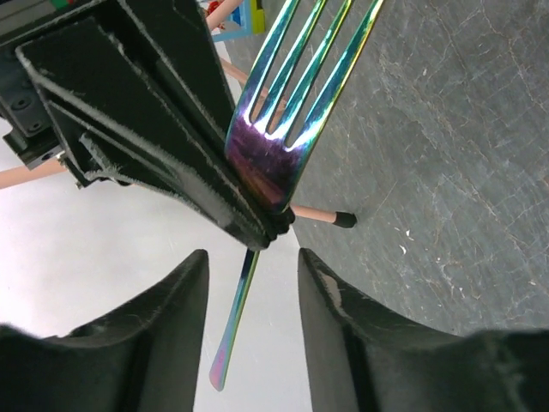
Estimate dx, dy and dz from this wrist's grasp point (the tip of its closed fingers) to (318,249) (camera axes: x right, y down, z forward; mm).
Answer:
(83, 55, 487)

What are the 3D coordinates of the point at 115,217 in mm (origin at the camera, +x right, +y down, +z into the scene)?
(-308, 22, 701)

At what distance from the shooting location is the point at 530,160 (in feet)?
0.763

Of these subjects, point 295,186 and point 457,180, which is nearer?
point 295,186

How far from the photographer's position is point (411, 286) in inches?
15.87

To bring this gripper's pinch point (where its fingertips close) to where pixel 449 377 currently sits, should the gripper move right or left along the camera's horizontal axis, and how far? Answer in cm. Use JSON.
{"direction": "right", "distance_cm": 2.6}

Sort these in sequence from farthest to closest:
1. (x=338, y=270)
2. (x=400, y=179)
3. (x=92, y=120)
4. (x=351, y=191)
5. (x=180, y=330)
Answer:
(x=338, y=270), (x=351, y=191), (x=400, y=179), (x=92, y=120), (x=180, y=330)

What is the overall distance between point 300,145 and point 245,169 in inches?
0.73

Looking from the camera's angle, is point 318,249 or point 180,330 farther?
point 318,249

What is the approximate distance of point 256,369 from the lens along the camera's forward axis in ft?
2.307

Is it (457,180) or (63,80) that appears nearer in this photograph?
(63,80)

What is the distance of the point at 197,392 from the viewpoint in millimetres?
676

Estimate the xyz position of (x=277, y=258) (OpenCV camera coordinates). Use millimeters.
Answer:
(5, 106, 747)

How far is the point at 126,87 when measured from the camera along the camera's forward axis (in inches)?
3.76

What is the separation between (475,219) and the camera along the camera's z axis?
0.289m

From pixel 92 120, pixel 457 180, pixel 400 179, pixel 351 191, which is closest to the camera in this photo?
pixel 92 120

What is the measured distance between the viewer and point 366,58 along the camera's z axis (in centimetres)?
35.0

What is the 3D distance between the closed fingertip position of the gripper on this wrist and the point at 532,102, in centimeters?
19.0

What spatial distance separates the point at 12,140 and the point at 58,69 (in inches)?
3.51

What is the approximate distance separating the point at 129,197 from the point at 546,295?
2.162ft

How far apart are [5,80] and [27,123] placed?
2.8cm

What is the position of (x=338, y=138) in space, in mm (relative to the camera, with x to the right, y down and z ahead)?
(76, -81, 449)

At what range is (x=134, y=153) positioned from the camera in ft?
0.381

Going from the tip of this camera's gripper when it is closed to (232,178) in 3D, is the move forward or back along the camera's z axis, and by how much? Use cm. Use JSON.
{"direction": "back", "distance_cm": 4.7}

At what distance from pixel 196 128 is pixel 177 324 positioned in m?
0.054

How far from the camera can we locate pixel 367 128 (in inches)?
15.14

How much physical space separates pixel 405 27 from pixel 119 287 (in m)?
0.624
